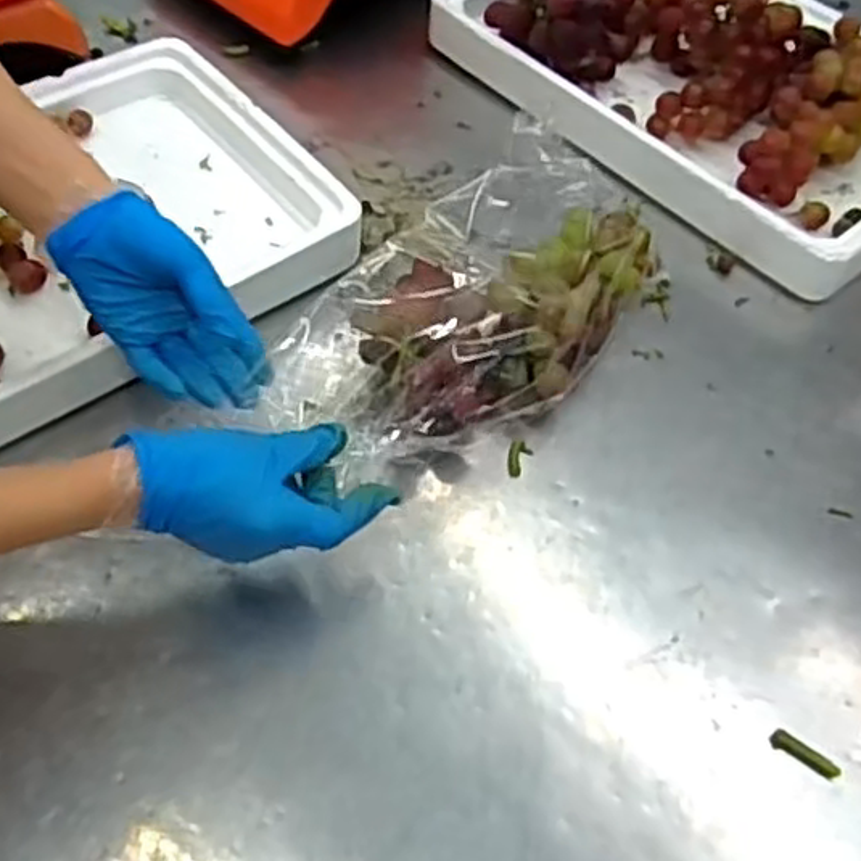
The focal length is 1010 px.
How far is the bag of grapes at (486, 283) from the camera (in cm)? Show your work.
Edge pixels: (278, 430), (589, 161)
Real size: about 29.7 cm
Apparent size = sqrt((589 - 278)^2 + (430 - 161)^2) = 411 px
Distance = focal length * real size / apparent size = 1010 * 29.7 / 411 = 73.0 cm
